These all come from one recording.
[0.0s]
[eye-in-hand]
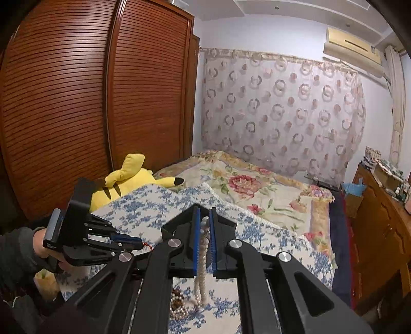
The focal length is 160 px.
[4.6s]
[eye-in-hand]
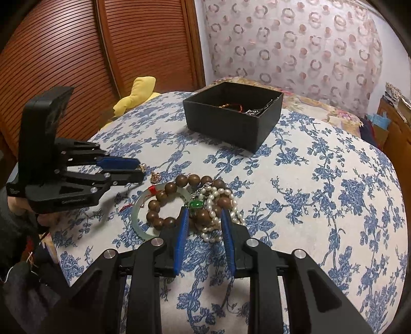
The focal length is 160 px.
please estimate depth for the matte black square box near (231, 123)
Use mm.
202 mm
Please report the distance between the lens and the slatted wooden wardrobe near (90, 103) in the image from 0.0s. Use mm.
648 mm
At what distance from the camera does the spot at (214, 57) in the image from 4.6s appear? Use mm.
1797 mm
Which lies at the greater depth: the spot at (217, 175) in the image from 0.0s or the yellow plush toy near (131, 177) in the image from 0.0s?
the spot at (217, 175) in the image from 0.0s
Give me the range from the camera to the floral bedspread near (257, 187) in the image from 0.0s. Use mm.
1148 mm
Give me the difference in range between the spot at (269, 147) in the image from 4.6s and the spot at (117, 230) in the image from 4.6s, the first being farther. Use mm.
67 mm
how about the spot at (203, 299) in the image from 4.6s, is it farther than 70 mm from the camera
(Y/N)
Y
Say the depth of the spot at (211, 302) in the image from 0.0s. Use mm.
226 mm
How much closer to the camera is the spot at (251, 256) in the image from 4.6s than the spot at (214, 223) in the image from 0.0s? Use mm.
29 mm
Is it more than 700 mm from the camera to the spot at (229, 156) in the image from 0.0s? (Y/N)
Y
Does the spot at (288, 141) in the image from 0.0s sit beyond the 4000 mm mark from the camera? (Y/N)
N
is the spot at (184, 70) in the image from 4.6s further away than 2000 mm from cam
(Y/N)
N
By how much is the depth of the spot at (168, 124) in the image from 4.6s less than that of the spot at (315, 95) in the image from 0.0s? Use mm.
1086 mm
